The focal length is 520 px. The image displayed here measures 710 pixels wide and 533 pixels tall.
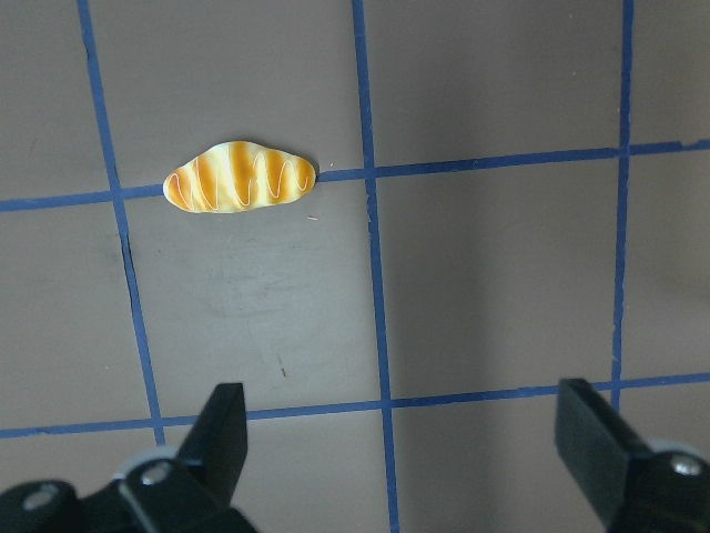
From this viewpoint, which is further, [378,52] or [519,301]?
[519,301]

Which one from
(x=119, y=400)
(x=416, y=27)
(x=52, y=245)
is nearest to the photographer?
(x=416, y=27)

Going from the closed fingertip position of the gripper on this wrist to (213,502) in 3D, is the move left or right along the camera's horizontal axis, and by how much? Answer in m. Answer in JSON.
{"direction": "left", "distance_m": 0.037}

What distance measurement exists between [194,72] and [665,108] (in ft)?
1.398

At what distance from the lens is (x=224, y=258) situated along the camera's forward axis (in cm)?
49.9

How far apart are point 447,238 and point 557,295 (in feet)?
0.411

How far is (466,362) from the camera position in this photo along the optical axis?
1.731 feet

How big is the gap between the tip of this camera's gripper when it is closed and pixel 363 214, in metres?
0.344

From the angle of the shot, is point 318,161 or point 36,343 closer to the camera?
point 318,161

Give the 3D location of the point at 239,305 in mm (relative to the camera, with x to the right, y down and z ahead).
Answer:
(-123, 40, 511)

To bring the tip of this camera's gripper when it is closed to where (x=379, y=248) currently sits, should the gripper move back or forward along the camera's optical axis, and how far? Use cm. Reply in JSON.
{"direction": "forward", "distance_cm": 34.1}

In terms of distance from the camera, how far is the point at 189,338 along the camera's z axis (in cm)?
51.8

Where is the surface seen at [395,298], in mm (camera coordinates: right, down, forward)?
(31, 33, 511)

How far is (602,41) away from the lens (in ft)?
1.506

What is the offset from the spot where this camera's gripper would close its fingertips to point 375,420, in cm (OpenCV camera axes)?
(0.0, 12.3, 38.2)

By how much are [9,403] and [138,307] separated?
17.7cm

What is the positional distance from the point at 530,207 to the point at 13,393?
0.551 m

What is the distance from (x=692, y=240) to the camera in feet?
1.644

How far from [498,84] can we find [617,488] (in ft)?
1.374

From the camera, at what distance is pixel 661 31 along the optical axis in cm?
45.7

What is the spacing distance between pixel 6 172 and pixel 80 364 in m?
0.197

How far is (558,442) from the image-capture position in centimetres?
14.4

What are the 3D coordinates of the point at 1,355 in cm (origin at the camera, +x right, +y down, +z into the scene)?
(-36.5, 9.2, 52.0)

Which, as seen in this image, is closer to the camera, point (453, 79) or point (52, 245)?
point (453, 79)

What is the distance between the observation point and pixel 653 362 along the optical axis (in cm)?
53.0

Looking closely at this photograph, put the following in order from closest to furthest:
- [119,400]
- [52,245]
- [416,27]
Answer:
[416,27], [52,245], [119,400]

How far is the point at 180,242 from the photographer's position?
49.5cm
